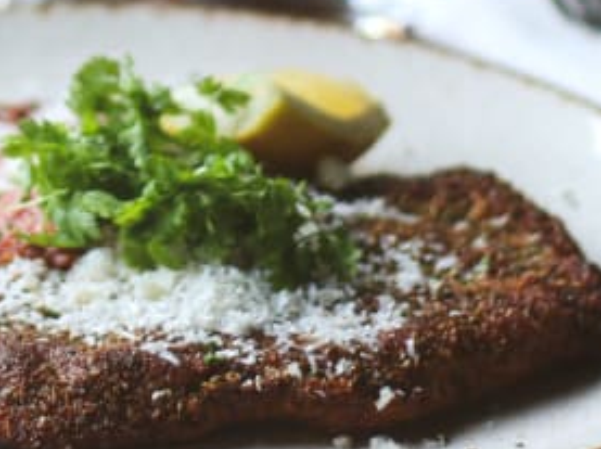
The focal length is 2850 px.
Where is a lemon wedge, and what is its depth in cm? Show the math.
Location: (291, 118)
Opposite edges: (159, 118), (389, 124)
Span in the image = sqrt((389 - 159)^2 + (124 - 118)^2) = 230 px
Actual span: about 4.9 cm
Depth = focal length * actual span / span in the image = 2850 * 4.9 / 230 = 60.7 cm
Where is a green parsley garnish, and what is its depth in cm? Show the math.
Location: (170, 183)
Opposite edges: (22, 122), (352, 257)
Span in the image = sqrt((352 - 22)^2 + (257 - 122)^2) = 357 px
Actual span: about 7.1 cm
Depth = focal length * actual span / span in the image = 2850 * 7.1 / 357 = 56.7 cm
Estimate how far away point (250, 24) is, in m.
0.686
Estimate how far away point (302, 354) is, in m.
0.529
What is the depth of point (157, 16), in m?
0.692
